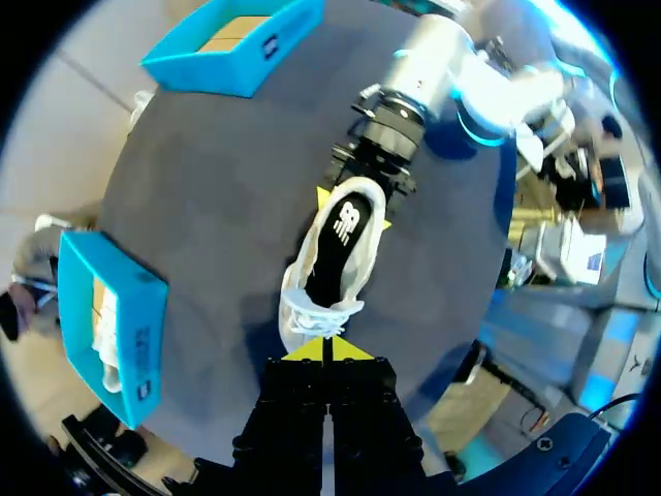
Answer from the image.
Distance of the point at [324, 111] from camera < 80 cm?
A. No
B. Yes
B.
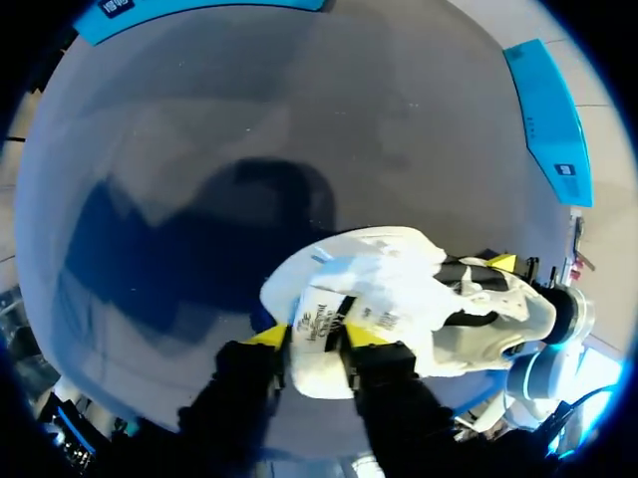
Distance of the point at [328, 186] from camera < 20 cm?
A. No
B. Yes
B.
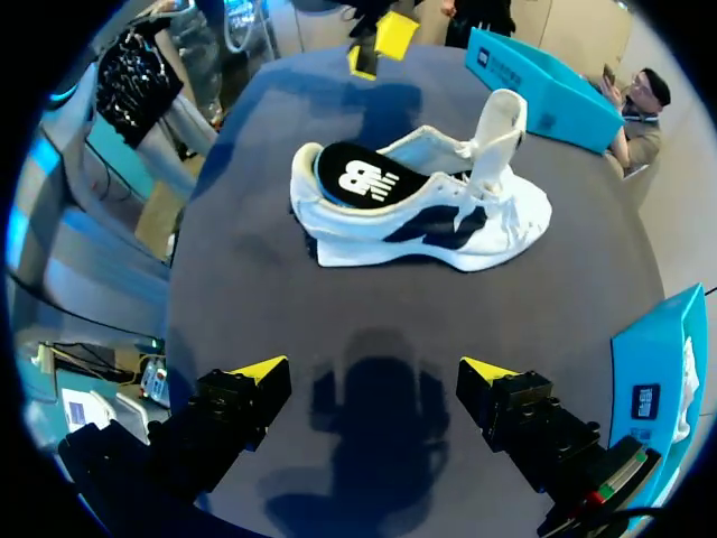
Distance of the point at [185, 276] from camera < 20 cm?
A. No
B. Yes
A.
